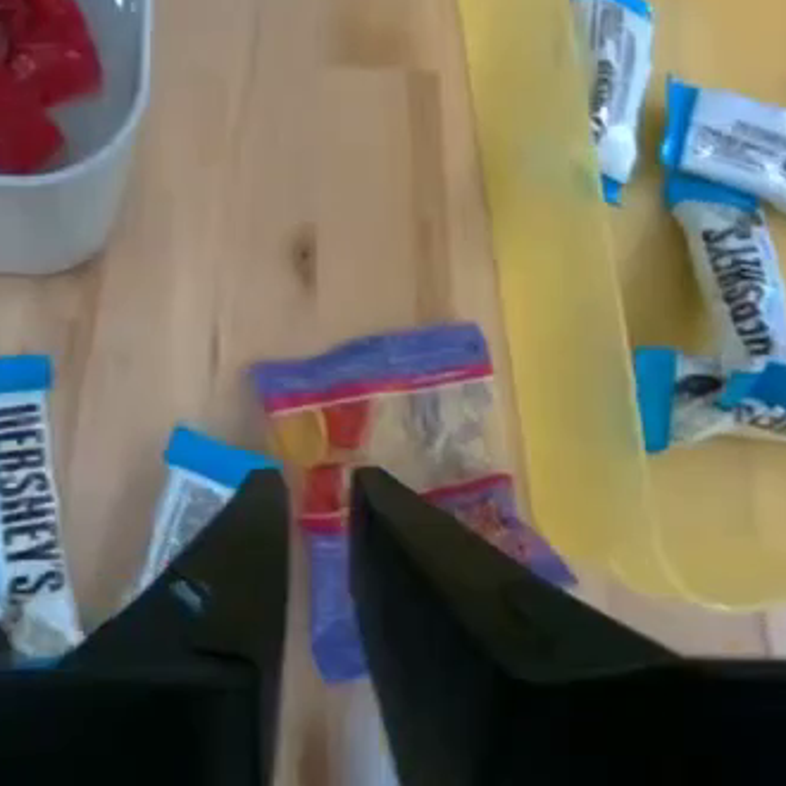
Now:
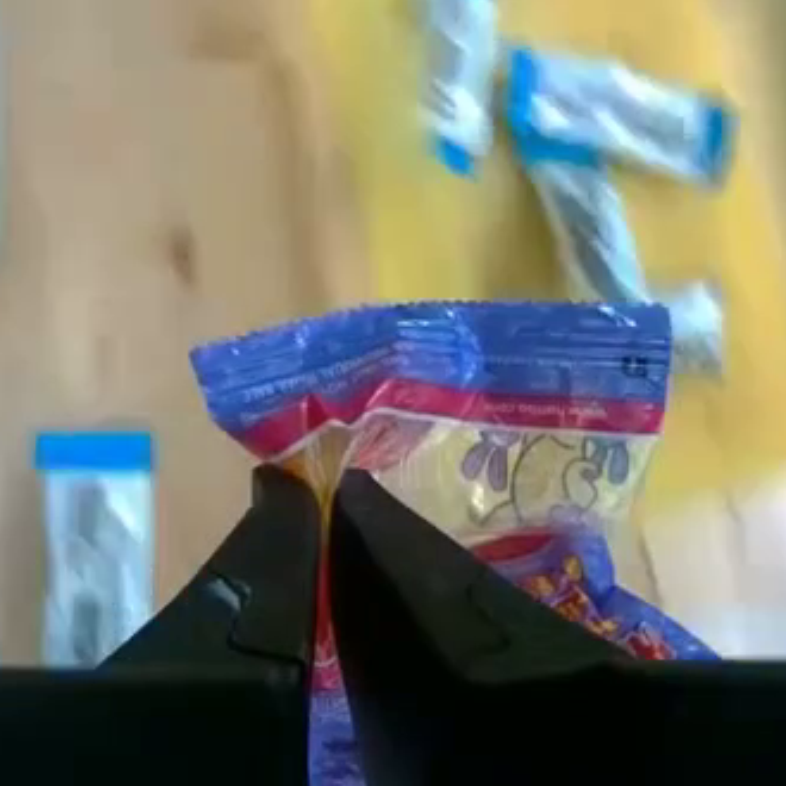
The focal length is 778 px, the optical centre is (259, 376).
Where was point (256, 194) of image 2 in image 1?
[385, 201]
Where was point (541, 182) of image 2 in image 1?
[687, 219]
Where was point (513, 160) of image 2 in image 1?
[659, 195]
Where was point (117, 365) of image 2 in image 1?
[228, 363]
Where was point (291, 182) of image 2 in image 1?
[423, 193]
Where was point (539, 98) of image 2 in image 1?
[691, 131]
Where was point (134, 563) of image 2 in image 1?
hidden
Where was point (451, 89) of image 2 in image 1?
[598, 109]
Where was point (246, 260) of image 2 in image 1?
[369, 269]
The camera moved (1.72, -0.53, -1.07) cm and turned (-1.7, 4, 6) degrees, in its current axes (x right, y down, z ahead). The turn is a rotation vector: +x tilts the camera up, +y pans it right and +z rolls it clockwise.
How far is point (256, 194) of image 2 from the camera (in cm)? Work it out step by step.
Same point in image 1: (385, 201)
Lens distortion: small
Corrected for the turn = (385, 201) rotated by (1.7, -4, -6) degrees = (311, 169)
Shift in x = 311 − 256 = 55 px
Pixels from centre = 311 − 259 = 52 px
Depth = (focal length × move right − pixels from centre × move ahead) / shift = (778 × 1.72 − 52 × (-1.07)) / 55 = (1338.16 − (-55.64)) / 55 = 1393.8 / 55 = 25.3 cm
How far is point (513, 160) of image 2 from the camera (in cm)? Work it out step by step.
Same point in image 1: (659, 195)
Lens distortion: small
Corrected for the turn = (659, 195) rotated by (1.7, -4, -6) degrees = (574, 139)
Shift in x = 574 − 513 = 61 px
Pixels from centre = 574 − 259 = 315 px
Depth = (focal length × move right − pixels from centre × move ahead) / shift = (778 × 1.72 − 315 × (-1.07)) / 61 = (1338.16 − (-337.05)) / 61 = 1675.21 / 61 = 27.5 cm
